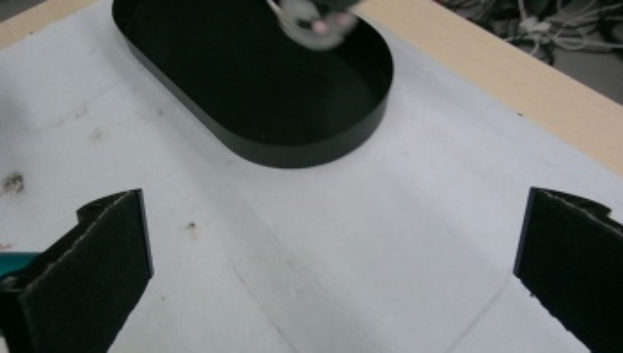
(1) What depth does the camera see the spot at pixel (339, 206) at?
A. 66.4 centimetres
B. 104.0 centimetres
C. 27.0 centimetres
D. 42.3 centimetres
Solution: C
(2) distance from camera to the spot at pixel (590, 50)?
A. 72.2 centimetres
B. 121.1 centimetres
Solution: B
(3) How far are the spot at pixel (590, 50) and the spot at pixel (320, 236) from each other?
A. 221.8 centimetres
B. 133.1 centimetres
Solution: B
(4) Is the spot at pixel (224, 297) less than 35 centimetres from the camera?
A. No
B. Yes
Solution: B
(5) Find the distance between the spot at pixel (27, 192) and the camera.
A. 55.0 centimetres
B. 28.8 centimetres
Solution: B
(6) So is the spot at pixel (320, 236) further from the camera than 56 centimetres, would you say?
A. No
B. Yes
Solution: A
